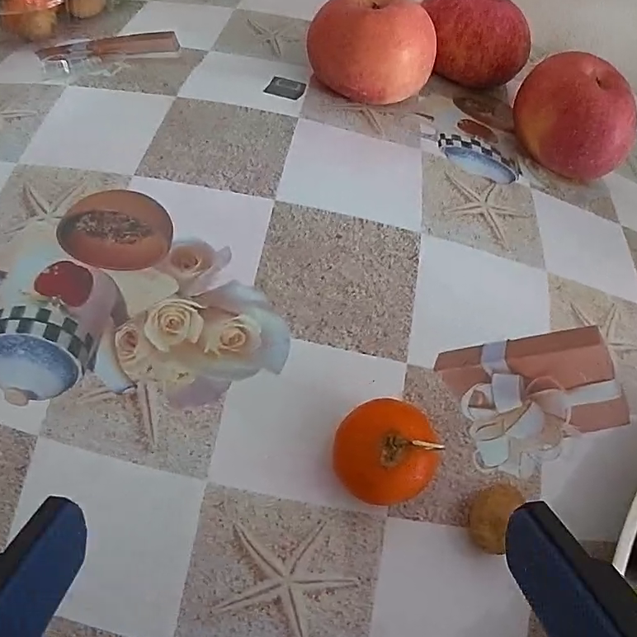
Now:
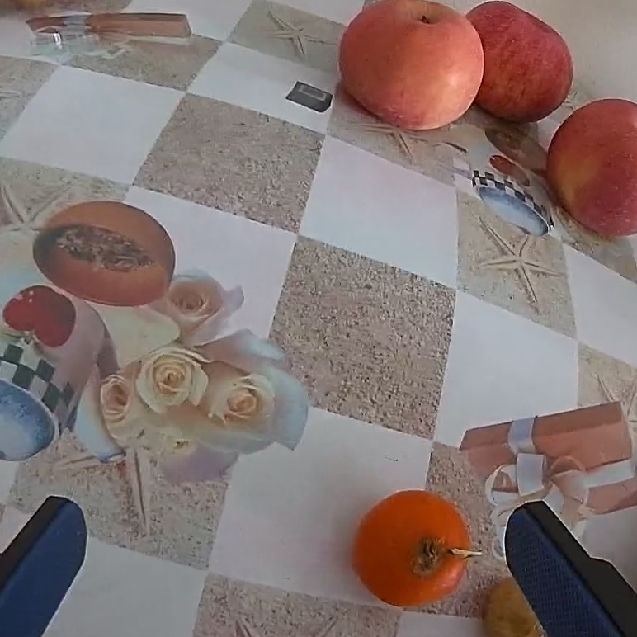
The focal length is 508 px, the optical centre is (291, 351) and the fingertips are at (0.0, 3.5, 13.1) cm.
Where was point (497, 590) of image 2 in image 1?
[478, 498]
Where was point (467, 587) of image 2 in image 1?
[450, 495]
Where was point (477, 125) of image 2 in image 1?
[445, 95]
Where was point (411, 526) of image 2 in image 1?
[378, 426]
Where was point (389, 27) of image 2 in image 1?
[342, 17]
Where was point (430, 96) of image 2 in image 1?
[385, 72]
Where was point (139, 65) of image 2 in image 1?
[134, 79]
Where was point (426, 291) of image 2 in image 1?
[392, 236]
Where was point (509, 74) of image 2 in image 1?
[466, 45]
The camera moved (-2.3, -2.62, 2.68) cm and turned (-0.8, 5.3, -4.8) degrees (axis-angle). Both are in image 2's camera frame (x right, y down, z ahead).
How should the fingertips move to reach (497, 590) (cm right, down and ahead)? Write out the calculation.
Same point in image 1: (478, 498)
Lens distortion: too large to triangulate
Depth by eye ≈ 14.8 cm
Right of the camera ≈ 7.0 cm
Down from the camera ≈ 8.1 cm
From the fingertips = (right, down, depth) − fingertips = (7.0, 8.1, 14.8) − (0.0, 3.5, 13.1) = (7.0, 4.6, 1.7) cm
If I closed now, would that point be between the fingertips? no
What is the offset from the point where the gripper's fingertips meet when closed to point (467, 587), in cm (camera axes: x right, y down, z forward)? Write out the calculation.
Same point in image 1: (450, 495)
Lens distortion: too large to triangulate
Depth by eye ≈ 15.5 cm
Right of the camera ≈ 6.1 cm
Down from the camera ≈ 8.2 cm
From the fingertips = (right, down, depth) − fingertips = (6.1, 8.2, 15.5) − (0.0, 3.5, 13.1) = (6.1, 4.7, 2.4) cm
If I closed now, would that point be between the fingertips? no
